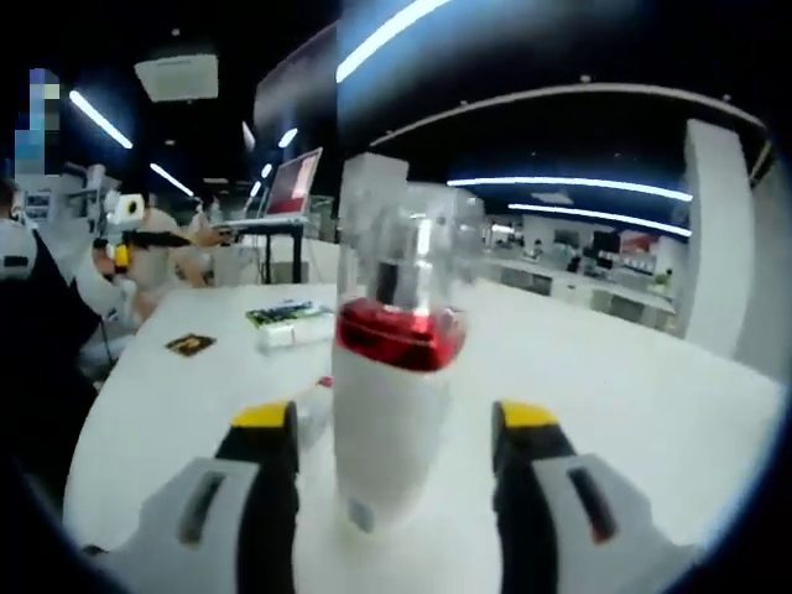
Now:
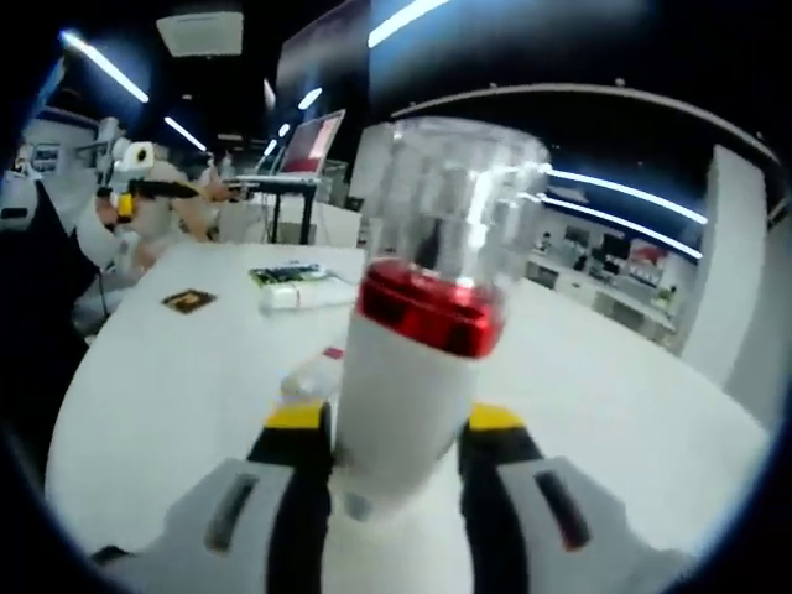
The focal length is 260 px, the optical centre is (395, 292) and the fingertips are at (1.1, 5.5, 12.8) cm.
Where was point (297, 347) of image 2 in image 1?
[294, 379]
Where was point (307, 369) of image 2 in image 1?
[304, 398]
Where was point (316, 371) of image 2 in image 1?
[312, 400]
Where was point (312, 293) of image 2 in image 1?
[307, 330]
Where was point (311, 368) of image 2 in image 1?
[308, 397]
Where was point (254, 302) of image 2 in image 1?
[252, 342]
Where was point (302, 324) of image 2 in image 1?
[298, 359]
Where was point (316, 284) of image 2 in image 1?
[310, 320]
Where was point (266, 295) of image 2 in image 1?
[263, 334]
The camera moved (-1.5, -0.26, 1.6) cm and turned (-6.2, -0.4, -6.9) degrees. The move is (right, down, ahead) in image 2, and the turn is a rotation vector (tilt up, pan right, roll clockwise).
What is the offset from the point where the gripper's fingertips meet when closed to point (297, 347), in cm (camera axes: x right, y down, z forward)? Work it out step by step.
In image 1: (294, 379)
Lens distortion: too large to triangulate
Depth by eye: about 24.0 cm
Right of the camera: about -9.6 cm
Down from the camera: about 5.3 cm
From the fingertips = (right, down, depth) - fingertips = (-9.6, 5.3, 24.0) - (1.1, 5.5, 12.8) = (-10.7, -0.2, 11.2) cm
Is that point where the fingertips would close? no
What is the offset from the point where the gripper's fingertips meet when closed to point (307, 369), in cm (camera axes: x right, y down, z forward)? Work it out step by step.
In image 1: (304, 398)
Lens distortion: too large to triangulate
Depth by eye: about 16.9 cm
Right of the camera: about -6.1 cm
Down from the camera: about 5.3 cm
From the fingertips = (right, down, depth) - fingertips = (-6.1, 5.3, 16.9) - (1.1, 5.5, 12.8) = (-7.2, -0.2, 4.1) cm
Is that point where the fingertips would close? no
